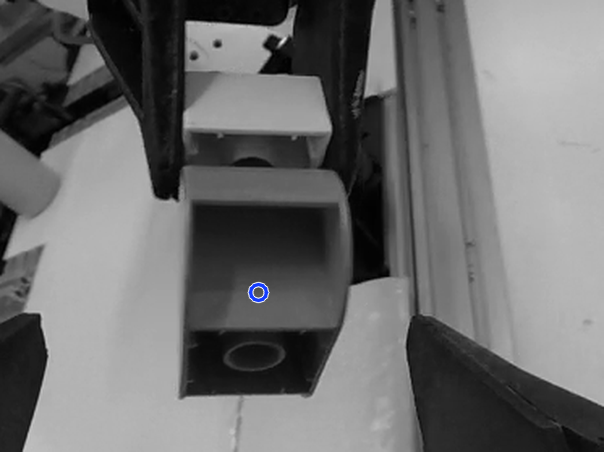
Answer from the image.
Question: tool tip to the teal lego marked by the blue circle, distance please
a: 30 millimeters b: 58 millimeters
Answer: a

